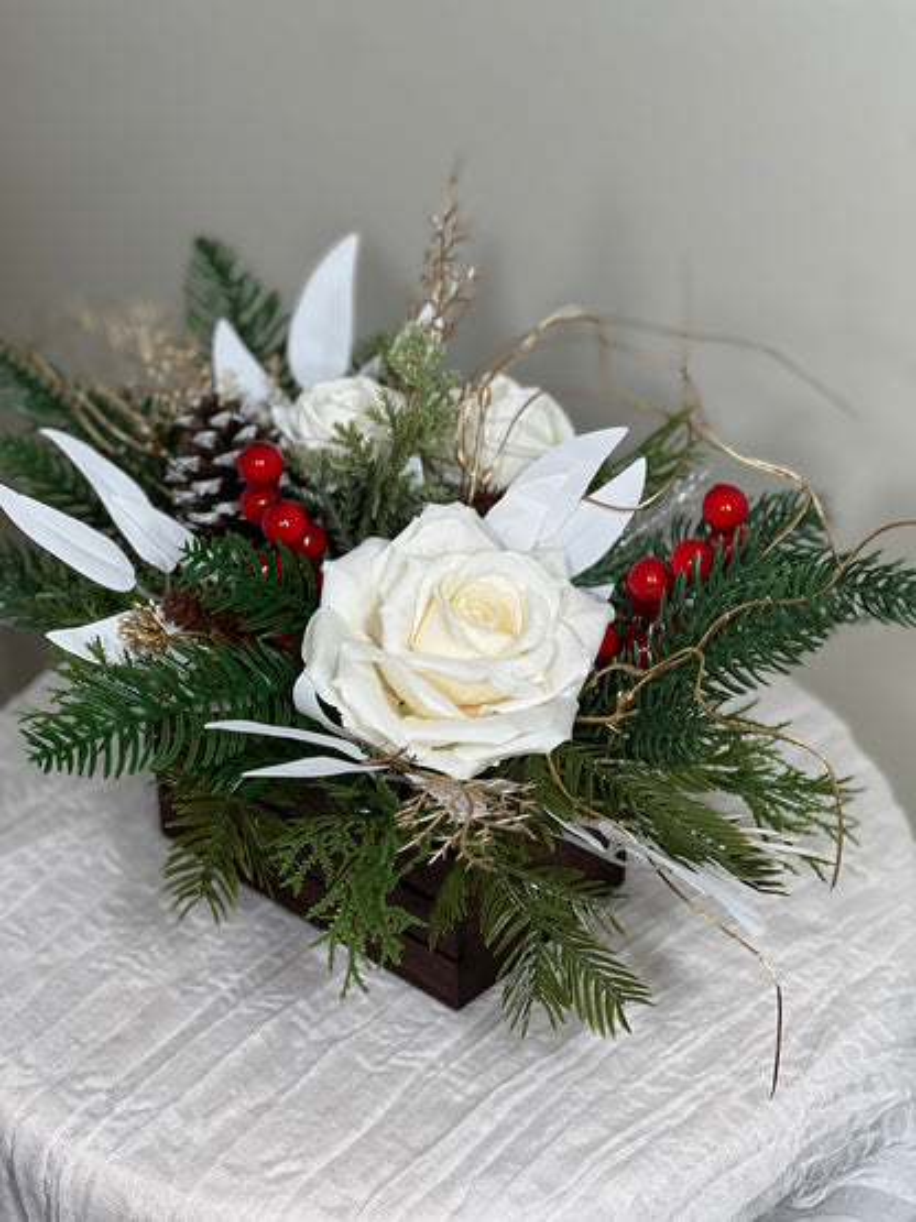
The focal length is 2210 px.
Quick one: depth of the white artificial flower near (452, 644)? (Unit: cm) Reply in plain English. The distance from the camera to the white artificial flower near (452, 644) is 68 cm.
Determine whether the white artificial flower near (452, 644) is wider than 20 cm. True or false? False.
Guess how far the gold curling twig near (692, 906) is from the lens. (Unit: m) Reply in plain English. In camera coordinates, the gold curling twig near (692, 906) has a depth of 0.68 m.
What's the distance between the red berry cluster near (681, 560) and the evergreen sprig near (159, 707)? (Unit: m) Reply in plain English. The evergreen sprig near (159, 707) lies at a distance from the red berry cluster near (681, 560) of about 0.18 m.
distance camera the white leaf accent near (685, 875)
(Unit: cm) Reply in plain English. The white leaf accent near (685, 875) has a depth from the camera of 69 cm.
